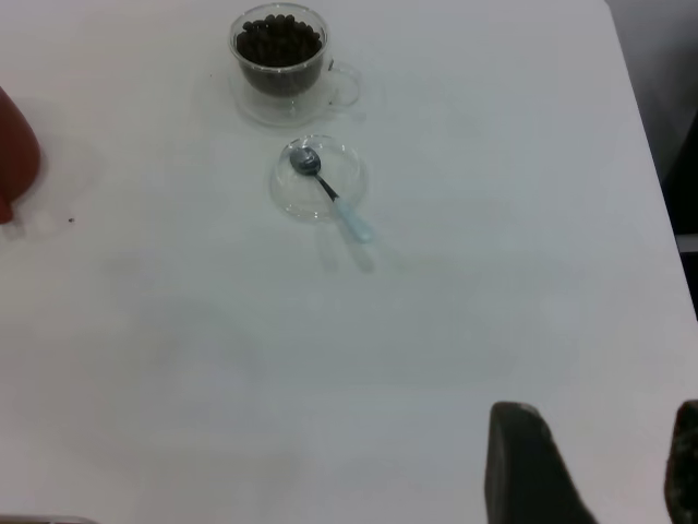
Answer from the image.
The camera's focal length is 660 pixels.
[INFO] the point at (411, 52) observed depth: 67.6 centimeters
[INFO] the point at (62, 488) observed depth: 45.0 centimeters
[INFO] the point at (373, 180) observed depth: 59.1 centimeters
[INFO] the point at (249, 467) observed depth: 45.8 centimeters
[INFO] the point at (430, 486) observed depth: 45.3 centimeters
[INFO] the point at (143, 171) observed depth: 59.2 centimeters
